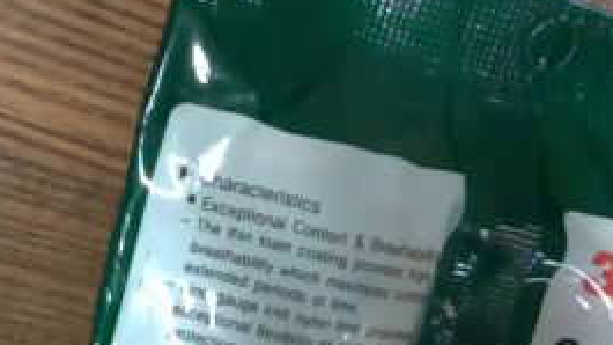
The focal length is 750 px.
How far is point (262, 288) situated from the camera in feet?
0.411

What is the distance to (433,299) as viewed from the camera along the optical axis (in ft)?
0.438

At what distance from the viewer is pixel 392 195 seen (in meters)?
0.130

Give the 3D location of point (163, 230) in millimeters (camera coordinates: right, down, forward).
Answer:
(-24, 10, 123)

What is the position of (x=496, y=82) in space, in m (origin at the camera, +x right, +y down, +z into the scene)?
(0.034, -0.016, 0.142)

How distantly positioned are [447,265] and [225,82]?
0.162 ft

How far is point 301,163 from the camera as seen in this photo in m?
0.127

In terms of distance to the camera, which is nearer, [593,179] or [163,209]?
[163,209]

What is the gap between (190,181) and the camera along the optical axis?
0.406 ft

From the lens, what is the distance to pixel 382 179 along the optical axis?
13.0cm

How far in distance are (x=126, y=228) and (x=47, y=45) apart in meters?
0.034

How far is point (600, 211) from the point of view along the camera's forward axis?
0.142m

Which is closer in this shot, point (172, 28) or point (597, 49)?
point (172, 28)

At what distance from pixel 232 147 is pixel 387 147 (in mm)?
27

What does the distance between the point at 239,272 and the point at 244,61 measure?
0.117ft

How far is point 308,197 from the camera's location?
126mm

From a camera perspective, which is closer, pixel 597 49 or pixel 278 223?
pixel 278 223

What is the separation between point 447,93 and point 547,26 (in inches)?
1.01

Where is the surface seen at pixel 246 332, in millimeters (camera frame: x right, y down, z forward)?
(-10, 27, 125)

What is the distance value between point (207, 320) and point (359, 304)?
0.085 feet

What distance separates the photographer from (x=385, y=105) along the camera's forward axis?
13.4 centimetres
